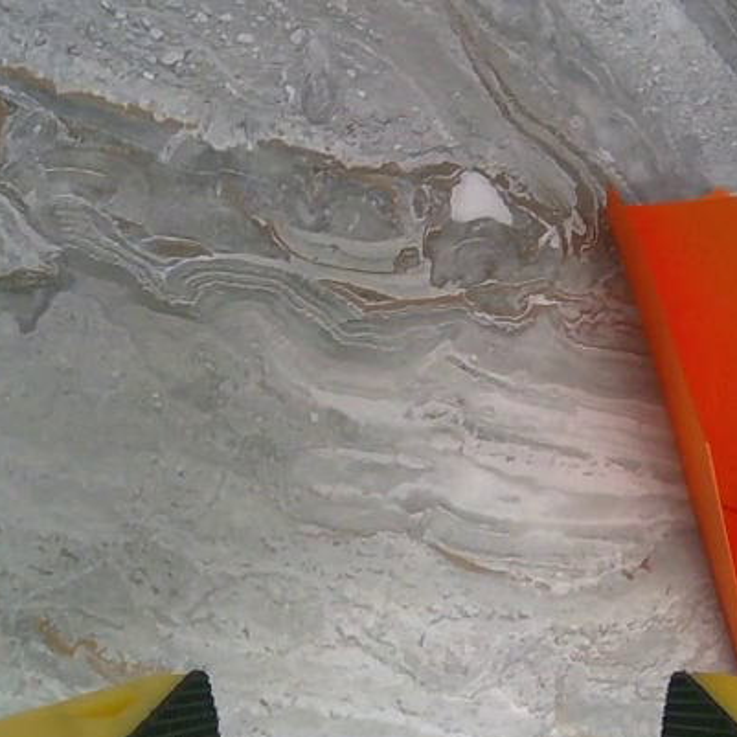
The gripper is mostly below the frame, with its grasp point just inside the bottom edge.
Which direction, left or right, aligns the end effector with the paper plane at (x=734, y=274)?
right

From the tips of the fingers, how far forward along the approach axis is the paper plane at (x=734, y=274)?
14.9 centimetres

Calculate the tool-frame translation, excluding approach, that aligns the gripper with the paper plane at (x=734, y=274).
8.9 centimetres right, 2.4 centimetres up

